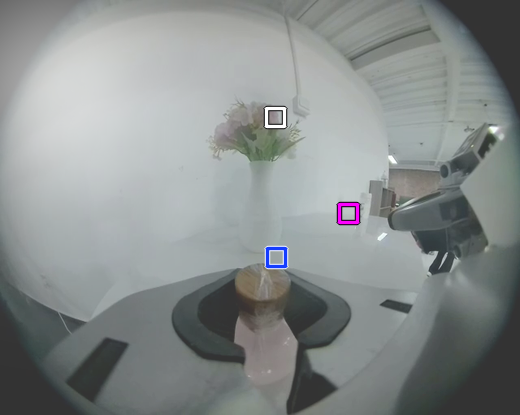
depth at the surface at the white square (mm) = 183
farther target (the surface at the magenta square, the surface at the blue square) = surface at the magenta square
